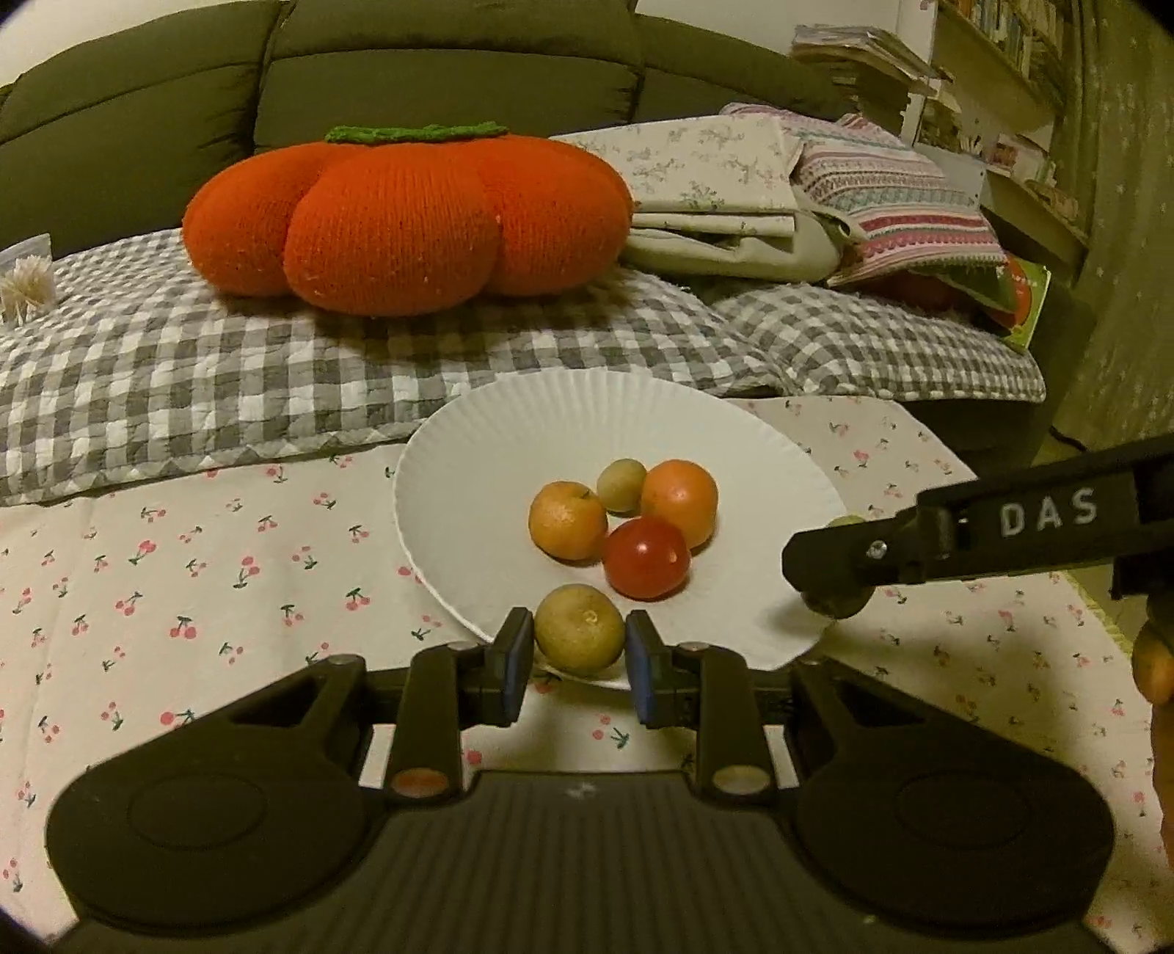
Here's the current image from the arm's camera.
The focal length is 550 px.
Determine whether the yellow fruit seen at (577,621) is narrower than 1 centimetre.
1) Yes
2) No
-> 2
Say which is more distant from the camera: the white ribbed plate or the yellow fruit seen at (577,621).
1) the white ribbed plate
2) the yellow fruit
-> 1
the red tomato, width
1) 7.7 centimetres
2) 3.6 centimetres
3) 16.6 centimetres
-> 2
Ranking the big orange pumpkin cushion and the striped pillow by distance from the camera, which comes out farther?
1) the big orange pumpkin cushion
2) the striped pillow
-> 2
